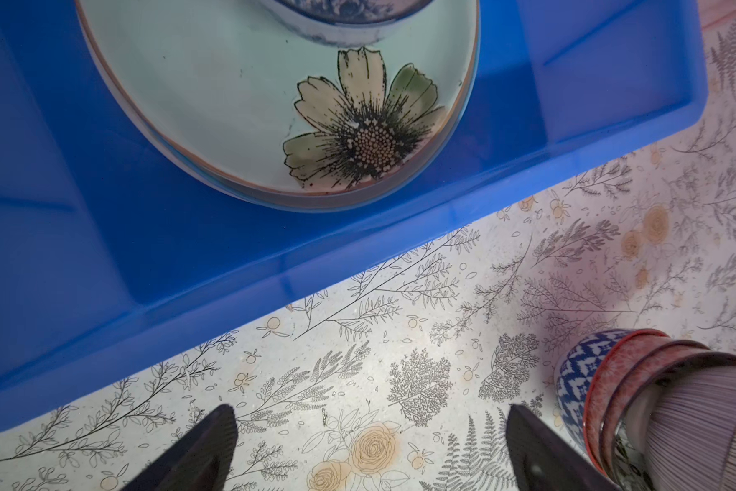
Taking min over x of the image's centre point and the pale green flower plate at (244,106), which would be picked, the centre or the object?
the object
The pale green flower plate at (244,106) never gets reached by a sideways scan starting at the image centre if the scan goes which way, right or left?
right
